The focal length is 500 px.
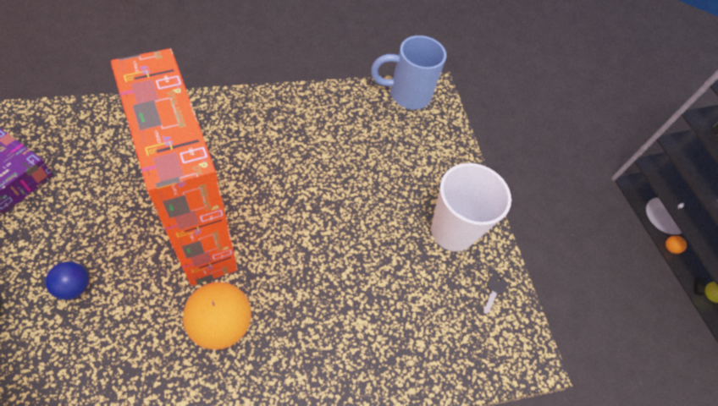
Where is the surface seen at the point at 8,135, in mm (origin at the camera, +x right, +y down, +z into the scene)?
(-436, -84, 625)

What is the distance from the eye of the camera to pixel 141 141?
17.08 inches

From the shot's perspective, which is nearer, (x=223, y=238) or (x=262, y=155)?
(x=223, y=238)

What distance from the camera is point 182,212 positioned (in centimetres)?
45.9

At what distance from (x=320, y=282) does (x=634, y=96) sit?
2144 millimetres

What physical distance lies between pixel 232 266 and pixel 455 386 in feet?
0.960

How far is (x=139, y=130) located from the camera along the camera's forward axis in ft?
1.441

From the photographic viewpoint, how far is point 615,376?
1574mm

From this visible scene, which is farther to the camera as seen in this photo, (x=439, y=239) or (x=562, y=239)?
(x=562, y=239)

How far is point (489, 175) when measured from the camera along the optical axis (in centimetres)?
61.4

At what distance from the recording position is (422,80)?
0.725 metres

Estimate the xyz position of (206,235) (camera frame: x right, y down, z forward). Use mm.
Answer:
(-155, 33, 510)

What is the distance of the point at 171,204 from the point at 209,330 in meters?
0.148

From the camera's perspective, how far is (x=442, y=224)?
0.616 metres

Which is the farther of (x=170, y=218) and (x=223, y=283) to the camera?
(x=223, y=283)

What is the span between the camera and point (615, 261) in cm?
178.9

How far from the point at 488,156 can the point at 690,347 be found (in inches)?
36.84

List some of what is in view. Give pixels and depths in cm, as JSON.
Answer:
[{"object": "box", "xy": [175, 163], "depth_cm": 42.6}, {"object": "cup", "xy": [471, 202], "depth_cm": 65.9}, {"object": "key", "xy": [494, 289], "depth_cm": 63.3}, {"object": "mug", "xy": [411, 77], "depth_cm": 72.3}]
